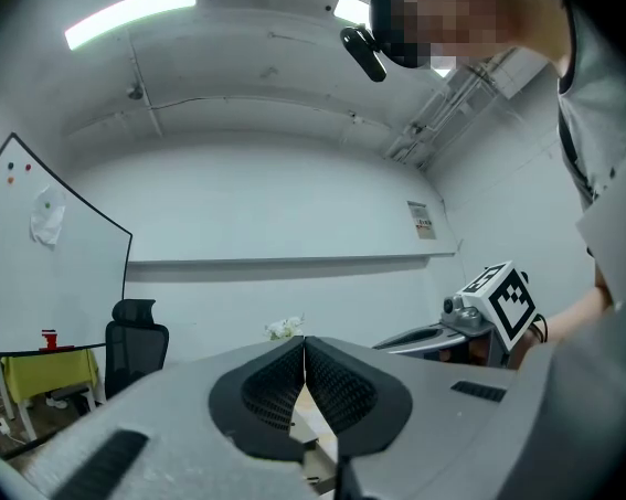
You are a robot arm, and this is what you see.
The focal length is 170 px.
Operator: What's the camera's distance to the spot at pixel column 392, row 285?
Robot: 174.9 centimeters
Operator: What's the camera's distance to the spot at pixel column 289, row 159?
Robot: 172.0 centimeters
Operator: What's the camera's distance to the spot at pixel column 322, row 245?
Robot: 148.7 centimeters
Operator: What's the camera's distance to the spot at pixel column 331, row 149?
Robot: 198.5 centimeters
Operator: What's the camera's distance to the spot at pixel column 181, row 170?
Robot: 131.7 centimeters
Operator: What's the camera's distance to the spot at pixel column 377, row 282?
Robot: 170.4 centimeters
